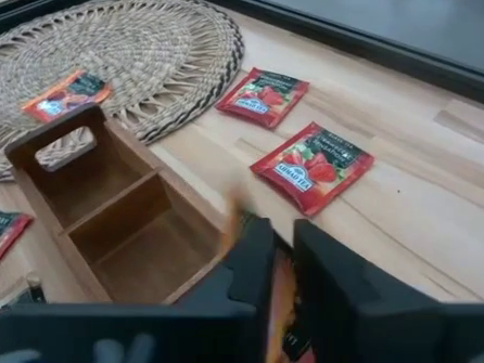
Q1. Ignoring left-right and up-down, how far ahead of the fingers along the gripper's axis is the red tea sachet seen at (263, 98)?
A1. 245 mm.

